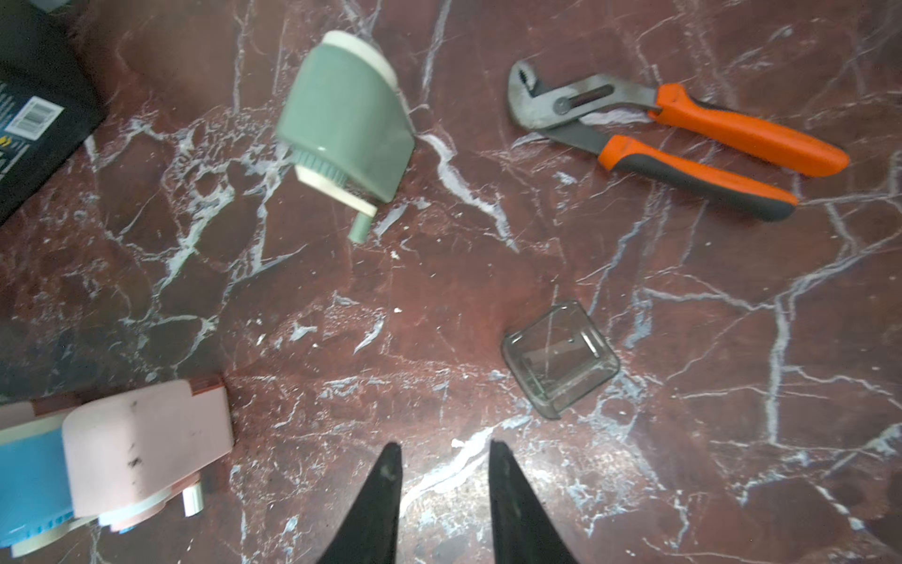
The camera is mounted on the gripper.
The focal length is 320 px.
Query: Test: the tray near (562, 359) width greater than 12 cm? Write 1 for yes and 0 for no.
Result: 0
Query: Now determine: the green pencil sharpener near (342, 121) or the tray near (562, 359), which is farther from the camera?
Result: the tray
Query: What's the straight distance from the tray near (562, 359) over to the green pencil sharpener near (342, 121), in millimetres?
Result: 198 mm
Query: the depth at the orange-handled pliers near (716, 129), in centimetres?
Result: 19.8 cm
